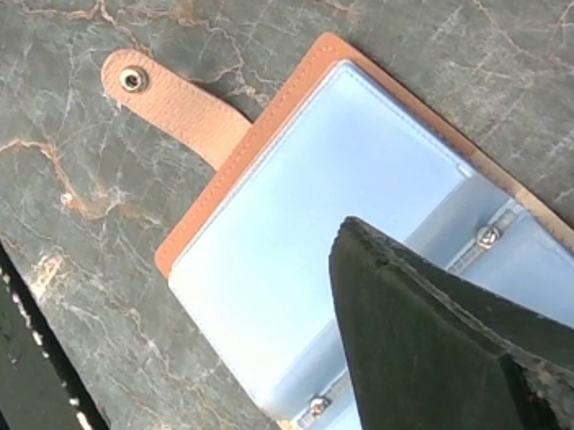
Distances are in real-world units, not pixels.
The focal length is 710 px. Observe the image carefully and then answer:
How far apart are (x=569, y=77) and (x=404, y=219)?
57 mm

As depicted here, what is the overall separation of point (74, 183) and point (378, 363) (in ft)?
0.645

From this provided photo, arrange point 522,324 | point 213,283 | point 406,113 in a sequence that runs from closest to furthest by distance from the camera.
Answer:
point 522,324 → point 406,113 → point 213,283

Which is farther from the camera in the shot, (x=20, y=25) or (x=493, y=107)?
(x=20, y=25)

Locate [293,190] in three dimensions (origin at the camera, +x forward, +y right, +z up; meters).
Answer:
(0.223, 0.001, 0.008)

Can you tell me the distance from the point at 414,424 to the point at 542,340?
2.6cm

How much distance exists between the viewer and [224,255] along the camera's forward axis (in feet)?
0.764

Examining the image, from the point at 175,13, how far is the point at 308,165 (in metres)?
0.090

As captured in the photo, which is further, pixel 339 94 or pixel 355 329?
pixel 339 94

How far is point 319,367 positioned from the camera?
0.218m

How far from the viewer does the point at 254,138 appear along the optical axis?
0.237m

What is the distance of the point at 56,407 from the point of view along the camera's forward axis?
284 mm

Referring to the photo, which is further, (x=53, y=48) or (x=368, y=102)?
(x=53, y=48)

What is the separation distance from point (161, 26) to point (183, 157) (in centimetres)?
5.4

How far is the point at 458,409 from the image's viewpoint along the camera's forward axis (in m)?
0.093

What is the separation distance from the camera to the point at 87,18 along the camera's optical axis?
0.288m

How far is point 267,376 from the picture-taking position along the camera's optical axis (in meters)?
0.223

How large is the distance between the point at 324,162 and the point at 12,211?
15.9 centimetres

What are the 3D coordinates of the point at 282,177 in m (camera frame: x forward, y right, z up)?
(0.225, -0.002, 0.012)

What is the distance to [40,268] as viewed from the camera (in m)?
0.294

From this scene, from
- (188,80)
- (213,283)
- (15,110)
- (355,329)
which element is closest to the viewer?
(355,329)

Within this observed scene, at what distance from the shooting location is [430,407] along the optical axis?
0.101 metres

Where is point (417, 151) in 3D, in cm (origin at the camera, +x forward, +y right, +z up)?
(20.6, 3.5, 1.8)
